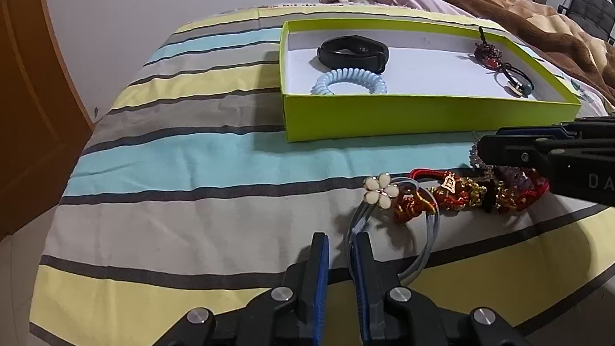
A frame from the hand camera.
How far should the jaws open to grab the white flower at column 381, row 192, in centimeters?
1.7 cm.
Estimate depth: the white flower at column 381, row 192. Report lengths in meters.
0.135 m.
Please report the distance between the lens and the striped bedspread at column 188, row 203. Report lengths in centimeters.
13.8 cm.
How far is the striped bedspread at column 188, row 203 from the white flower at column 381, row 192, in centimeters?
10.7 cm.
